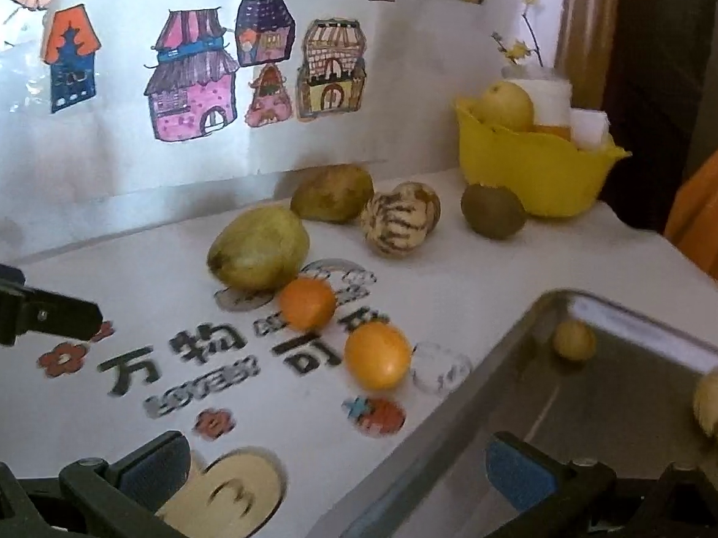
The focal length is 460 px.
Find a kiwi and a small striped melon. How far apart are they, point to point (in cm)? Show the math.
Kiwi: pixel (493, 213), depth ≈ 38.3 cm
Small striped melon: pixel (395, 222), depth ≈ 32.7 cm
Offset in the image plane ≈ 10.0 cm
Depth offset = 38.3 - 32.7 = 5.6 cm
Straight-line distance = sqrt(offset in the image plane^2 + depth offset^2) = sqrt(10.0^2 + 5.6^2) = 11.5 cm
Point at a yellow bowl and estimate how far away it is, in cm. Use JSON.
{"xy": [558, 180], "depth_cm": 40.2}
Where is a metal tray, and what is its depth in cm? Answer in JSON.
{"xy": [620, 410], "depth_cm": 22.8}
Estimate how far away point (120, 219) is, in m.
0.346
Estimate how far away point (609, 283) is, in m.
0.357
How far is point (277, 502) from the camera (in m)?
0.177
